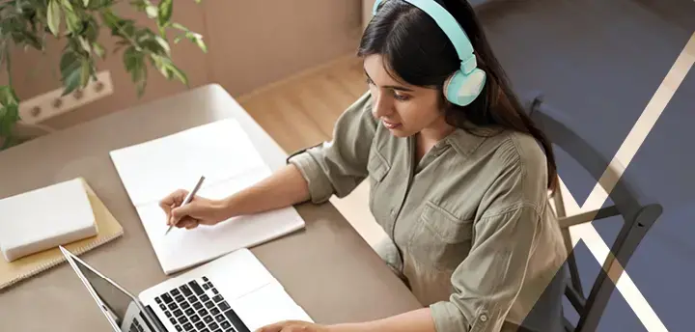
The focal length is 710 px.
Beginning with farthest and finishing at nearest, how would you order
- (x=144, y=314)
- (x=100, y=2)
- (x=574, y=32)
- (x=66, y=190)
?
1. (x=574, y=32)
2. (x=100, y=2)
3. (x=66, y=190)
4. (x=144, y=314)

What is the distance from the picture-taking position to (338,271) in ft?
3.76

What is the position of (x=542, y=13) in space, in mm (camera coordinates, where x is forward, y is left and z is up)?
(2121, -580, 456)

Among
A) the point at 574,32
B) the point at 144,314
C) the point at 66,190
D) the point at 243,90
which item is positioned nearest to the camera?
the point at 144,314

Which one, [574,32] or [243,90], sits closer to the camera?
[574,32]

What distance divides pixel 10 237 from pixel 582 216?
3.22 ft

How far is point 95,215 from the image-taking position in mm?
1236

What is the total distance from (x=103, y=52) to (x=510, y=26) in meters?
1.19

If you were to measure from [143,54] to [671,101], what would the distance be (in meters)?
1.13

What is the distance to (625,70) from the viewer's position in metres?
1.67

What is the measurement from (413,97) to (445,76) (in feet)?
0.20

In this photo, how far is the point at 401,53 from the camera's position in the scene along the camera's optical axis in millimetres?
989

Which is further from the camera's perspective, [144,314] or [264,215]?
[264,215]

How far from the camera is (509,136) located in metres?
1.07

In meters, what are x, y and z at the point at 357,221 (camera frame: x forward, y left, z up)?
(2.16, -0.03, -0.17)

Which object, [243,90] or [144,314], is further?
[243,90]

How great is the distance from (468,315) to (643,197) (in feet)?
1.02

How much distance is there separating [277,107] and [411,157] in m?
1.45

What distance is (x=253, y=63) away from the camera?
101 inches

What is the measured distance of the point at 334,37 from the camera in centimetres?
271

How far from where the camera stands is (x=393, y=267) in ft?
4.36

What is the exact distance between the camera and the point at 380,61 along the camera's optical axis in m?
1.02

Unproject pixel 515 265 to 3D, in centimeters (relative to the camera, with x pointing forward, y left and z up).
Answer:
(102, -24, -14)
